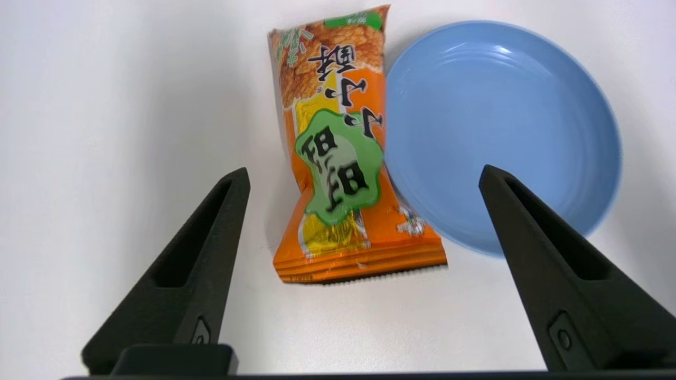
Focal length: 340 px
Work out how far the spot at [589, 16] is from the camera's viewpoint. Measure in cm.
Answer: approximately 34.8 centimeters
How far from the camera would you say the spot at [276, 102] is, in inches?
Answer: approximately 11.2 inches
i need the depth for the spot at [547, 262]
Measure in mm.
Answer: approximately 83 millimeters
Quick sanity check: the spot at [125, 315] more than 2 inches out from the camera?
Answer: yes
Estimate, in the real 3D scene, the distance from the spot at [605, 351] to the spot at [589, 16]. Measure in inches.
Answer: approximately 16.1 inches
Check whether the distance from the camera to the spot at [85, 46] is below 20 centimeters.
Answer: no
